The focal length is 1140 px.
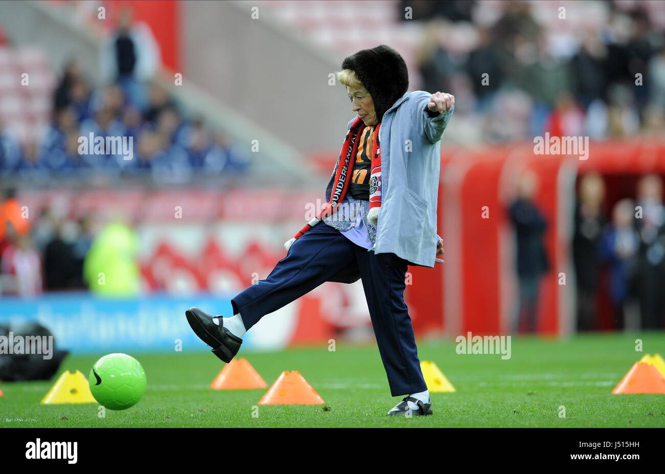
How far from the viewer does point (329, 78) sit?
22.2 metres

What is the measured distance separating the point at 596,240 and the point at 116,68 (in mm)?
9537

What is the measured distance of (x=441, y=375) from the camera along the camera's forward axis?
31.3 feet

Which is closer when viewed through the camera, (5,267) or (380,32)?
(5,267)

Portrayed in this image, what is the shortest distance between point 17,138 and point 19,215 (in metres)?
3.13

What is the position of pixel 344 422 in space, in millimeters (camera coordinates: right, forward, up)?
(75, 7141, -1160)

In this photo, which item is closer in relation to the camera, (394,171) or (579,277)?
(394,171)

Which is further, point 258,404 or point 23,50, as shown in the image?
point 23,50

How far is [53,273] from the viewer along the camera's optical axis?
18.0 metres

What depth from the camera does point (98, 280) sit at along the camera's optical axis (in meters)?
18.1

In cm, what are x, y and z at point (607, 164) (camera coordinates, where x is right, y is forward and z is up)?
(464, 1920, 122)

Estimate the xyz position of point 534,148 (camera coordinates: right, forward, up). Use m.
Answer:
(3.41, 19.27, 1.50)

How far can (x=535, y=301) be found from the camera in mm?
18516

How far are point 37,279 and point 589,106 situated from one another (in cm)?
1113

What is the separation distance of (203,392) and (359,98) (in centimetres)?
345

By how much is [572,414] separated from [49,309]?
10.4 m

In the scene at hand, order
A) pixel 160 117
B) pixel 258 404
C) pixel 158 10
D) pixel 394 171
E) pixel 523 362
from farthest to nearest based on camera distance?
pixel 158 10 > pixel 160 117 > pixel 523 362 > pixel 258 404 > pixel 394 171

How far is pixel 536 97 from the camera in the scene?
2206 cm

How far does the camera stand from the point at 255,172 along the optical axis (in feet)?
67.7

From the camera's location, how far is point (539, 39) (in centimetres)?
2288

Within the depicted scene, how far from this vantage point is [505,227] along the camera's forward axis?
18.8 metres

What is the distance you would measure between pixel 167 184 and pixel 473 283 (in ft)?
18.1

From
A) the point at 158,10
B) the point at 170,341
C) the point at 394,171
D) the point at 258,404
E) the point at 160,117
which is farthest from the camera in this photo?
the point at 158,10
